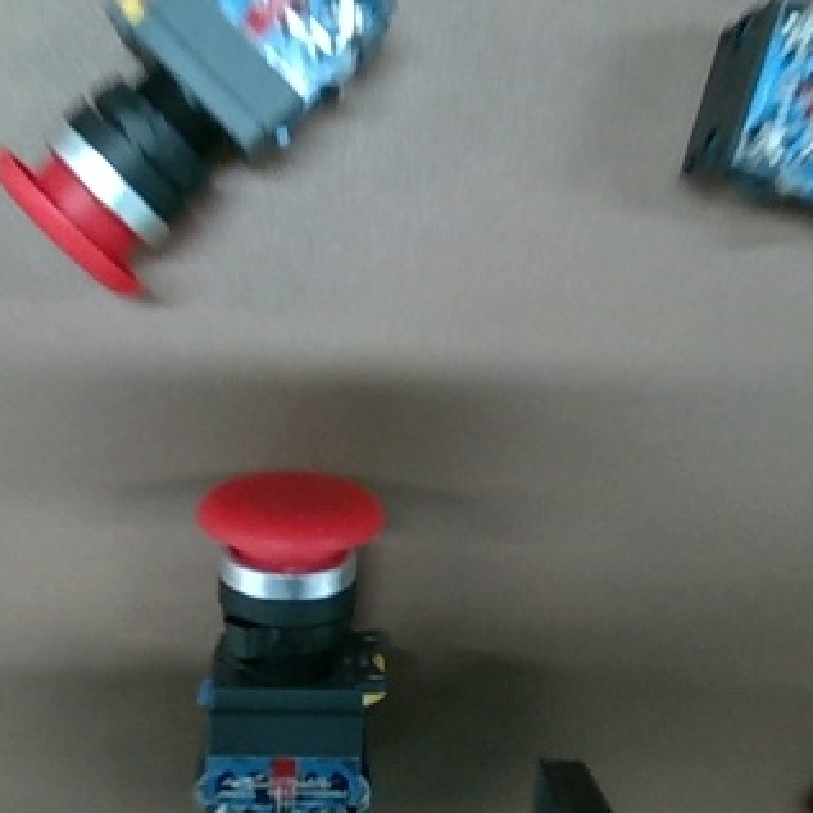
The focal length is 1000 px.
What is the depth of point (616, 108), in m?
0.212
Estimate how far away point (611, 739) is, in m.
0.235
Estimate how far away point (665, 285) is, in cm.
21.8
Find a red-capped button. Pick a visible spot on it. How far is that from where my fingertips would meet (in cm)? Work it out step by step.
Where the fingertips would meet: pixel (243, 781), depth ≈ 16.4 cm
Red-capped button: pixel (283, 521), depth ≈ 19.7 cm
Forward = object depth - fingertip depth = 19.7 - 16.4 = 3.3 cm
Right of the fingertips ≈ 0.6 cm
Down from the fingertips ≈ -3.9 cm
Straight-line distance = sqrt(forward^2 + right^2 + down^2) = sqrt(3.3^2 + 0.6^2 + (-3.9)^2) = 5.1 cm
